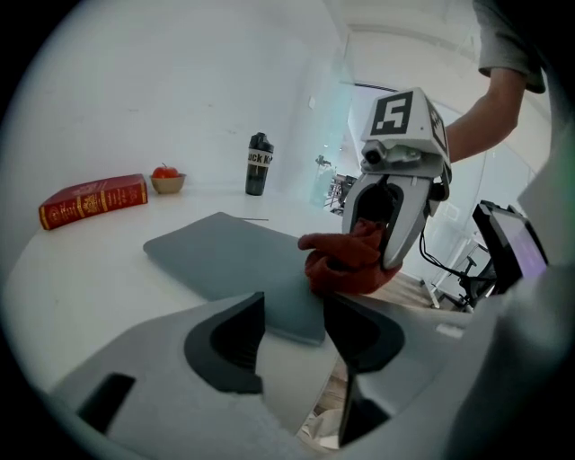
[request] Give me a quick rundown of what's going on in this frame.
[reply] A second gripper with a black-and-white marker on it is pinching a reddish-brown cloth at the edge of a white table, with a person's arm behind it. A grey mat lies on the table, and a book, a small bowl and a dark bottle sit toward the back. The camera's own gripper jaws are at the bottom of the view.
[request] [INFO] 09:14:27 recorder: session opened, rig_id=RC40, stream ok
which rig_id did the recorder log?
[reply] The logged rig_id is RC40.
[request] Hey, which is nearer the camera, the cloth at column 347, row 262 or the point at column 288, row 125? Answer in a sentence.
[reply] Of the cloth at column 347, row 262 and the point at column 288, row 125, the lower depth value goes to the cloth at column 347, row 262.
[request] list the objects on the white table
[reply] A thick red book, a small bowl with something red in it, a dark bottle and a grey flat mat.
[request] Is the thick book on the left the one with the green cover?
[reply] No, the book on the left has a red cover with gold markings.
